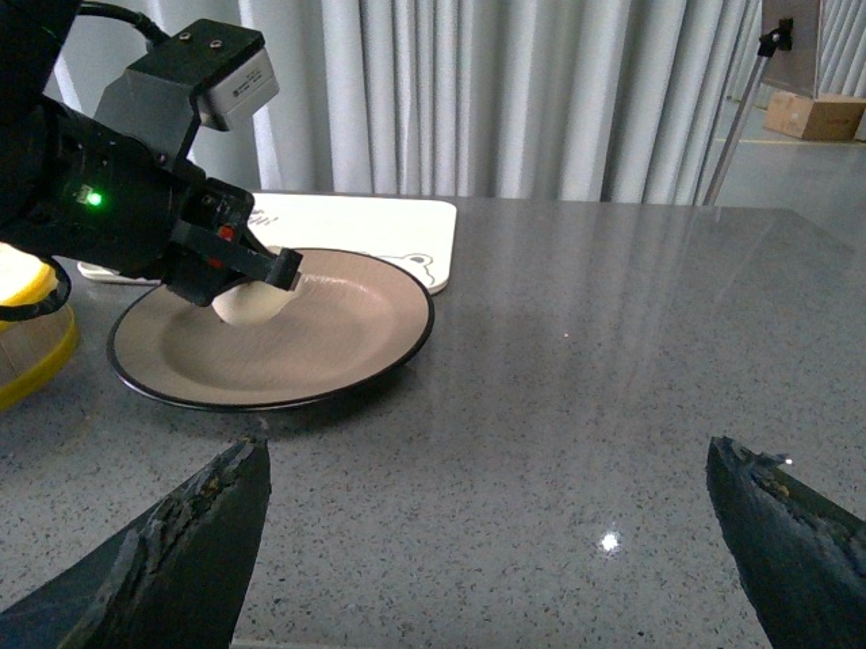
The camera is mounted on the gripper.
1. In this picture, the plate located at (359, 318) is left of the gripper or right?
left
2. How far in the gripper's pointing direction does the plate located at (359, 318) lie beyond the fingertips? Use inches.
11.8
